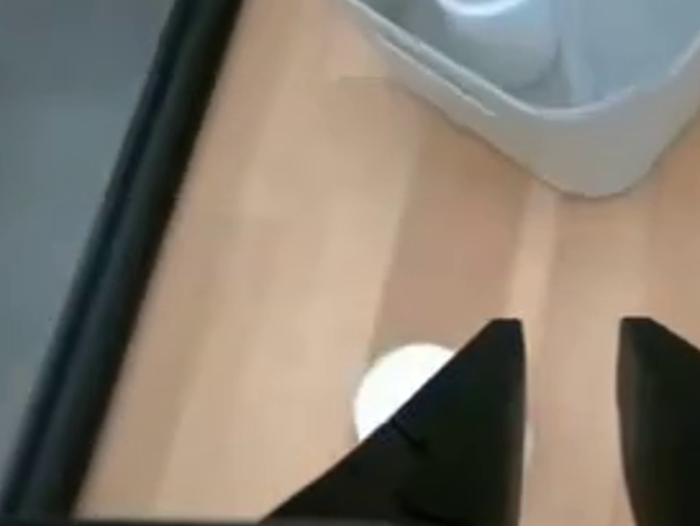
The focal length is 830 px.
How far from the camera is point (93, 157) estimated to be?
135.3 centimetres

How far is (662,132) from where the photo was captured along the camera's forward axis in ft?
0.85

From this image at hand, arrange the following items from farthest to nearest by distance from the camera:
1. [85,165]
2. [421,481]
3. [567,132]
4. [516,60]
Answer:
[85,165]
[516,60]
[567,132]
[421,481]

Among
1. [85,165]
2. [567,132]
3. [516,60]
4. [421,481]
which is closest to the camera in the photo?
[421,481]

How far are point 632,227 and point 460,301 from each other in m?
0.07

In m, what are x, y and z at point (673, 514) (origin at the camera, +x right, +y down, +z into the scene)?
(0.031, 0.024, 0.078)

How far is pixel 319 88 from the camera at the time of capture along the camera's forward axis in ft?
1.14

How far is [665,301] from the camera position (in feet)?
0.88

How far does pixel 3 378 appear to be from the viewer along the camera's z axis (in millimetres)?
1266

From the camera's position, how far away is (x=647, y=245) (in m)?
0.28

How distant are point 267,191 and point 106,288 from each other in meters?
0.07

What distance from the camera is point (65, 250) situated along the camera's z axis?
131.3 centimetres

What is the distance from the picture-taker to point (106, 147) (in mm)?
1353

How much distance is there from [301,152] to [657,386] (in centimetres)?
26.9

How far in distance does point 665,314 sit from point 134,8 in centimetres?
132.8

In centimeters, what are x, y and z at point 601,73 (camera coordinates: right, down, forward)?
(9.5, -7.2, 30.2)

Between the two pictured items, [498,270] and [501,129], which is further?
[498,270]

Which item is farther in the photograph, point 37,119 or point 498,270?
point 37,119

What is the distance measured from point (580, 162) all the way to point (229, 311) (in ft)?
0.48

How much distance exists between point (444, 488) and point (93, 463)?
0.941 ft

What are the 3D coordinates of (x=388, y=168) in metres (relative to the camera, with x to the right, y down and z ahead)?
(0.016, -0.037, 0.324)

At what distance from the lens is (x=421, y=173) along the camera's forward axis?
0.32 meters

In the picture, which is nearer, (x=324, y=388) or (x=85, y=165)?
(x=324, y=388)
